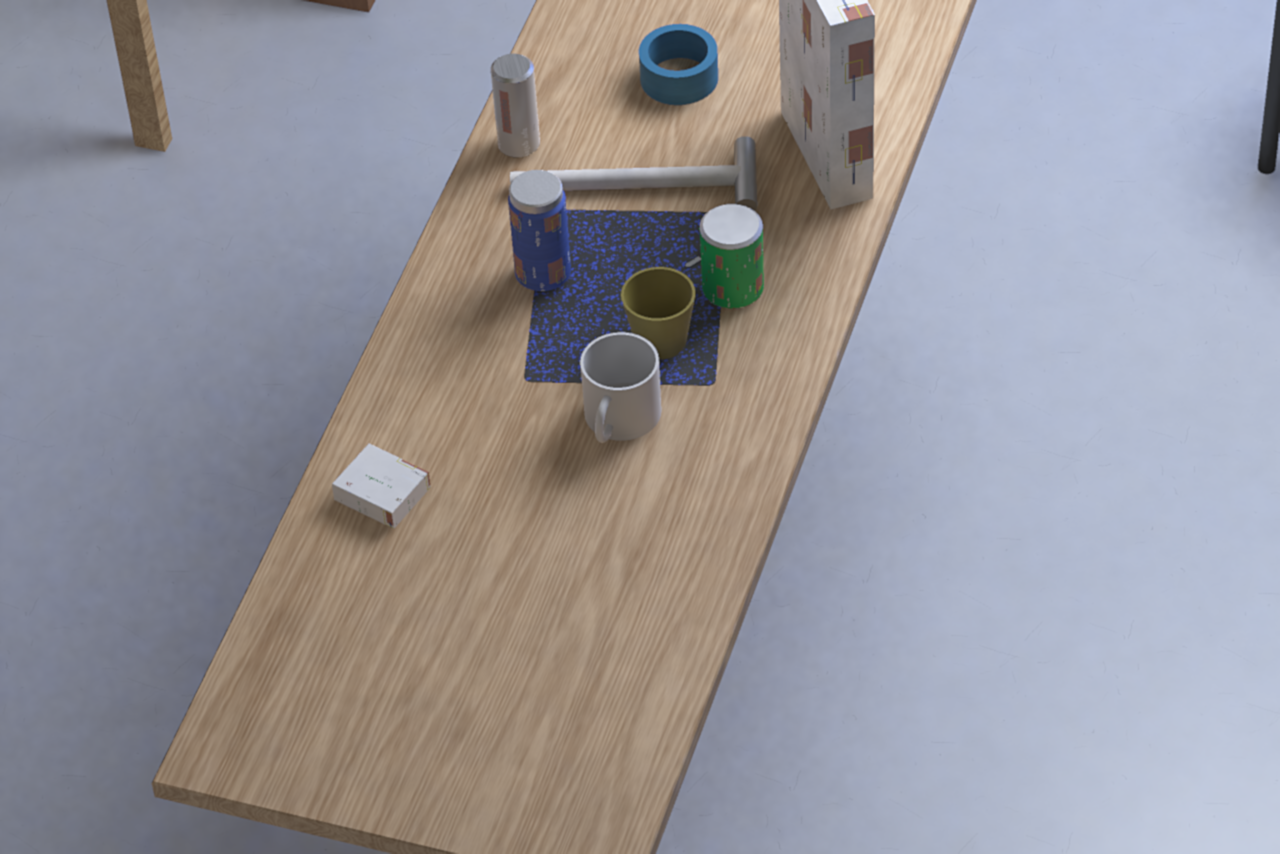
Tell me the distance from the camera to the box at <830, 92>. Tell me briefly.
Approximately 4.39 m.
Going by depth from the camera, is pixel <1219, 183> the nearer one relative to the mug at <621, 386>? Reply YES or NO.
NO
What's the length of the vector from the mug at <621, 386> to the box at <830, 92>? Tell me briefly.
About 0.43 m, straight-line.
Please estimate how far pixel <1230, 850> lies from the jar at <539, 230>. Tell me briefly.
Straight line: 1.31 m.
